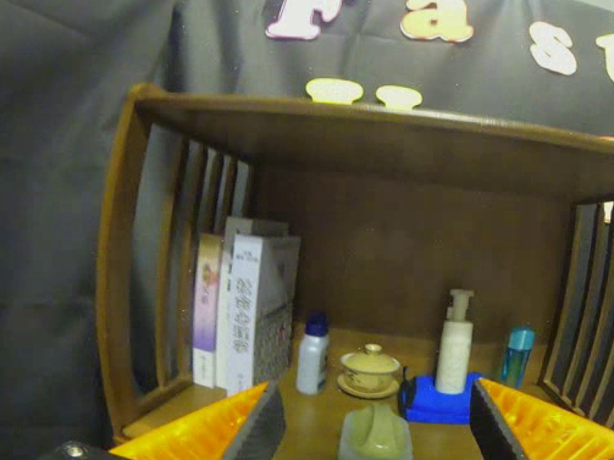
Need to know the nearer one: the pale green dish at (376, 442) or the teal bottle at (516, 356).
The pale green dish

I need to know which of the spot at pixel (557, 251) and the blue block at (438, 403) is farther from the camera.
The spot at pixel (557, 251)

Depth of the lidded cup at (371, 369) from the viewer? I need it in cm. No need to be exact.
Around 50 centimeters

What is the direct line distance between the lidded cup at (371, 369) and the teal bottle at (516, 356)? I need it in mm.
Around 203 millimeters

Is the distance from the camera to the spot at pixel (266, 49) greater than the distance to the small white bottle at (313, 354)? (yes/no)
Yes

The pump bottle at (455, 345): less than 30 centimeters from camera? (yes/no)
No

